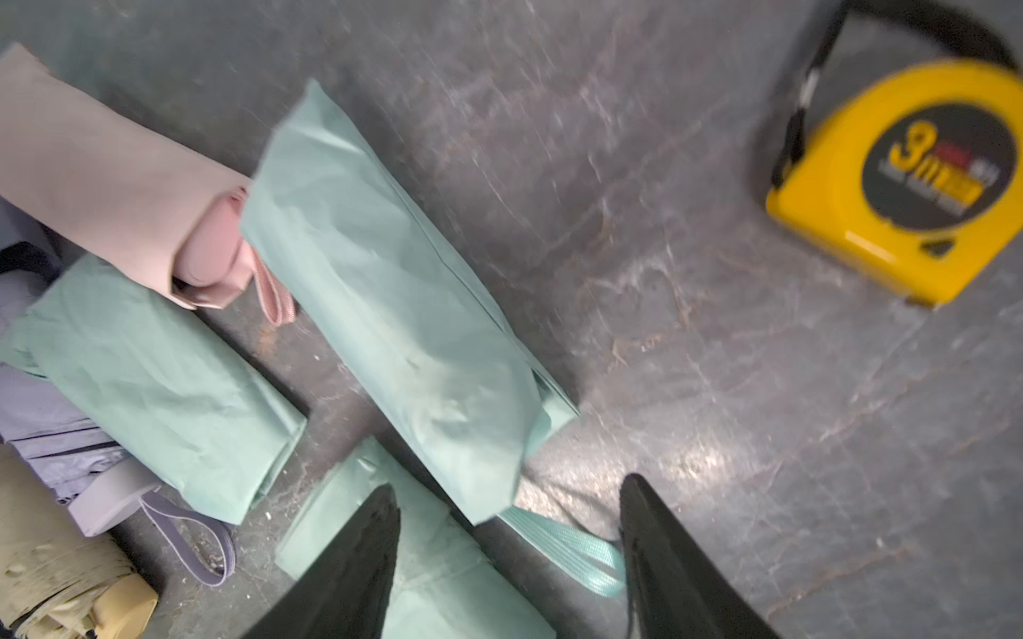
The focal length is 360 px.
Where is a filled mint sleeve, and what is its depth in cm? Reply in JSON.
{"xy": [387, 310], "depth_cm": 13.7}
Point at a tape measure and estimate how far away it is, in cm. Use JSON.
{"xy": [914, 183], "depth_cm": 10.8}
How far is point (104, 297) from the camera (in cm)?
21.3
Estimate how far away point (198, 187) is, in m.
0.169
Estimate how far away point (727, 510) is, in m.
0.154
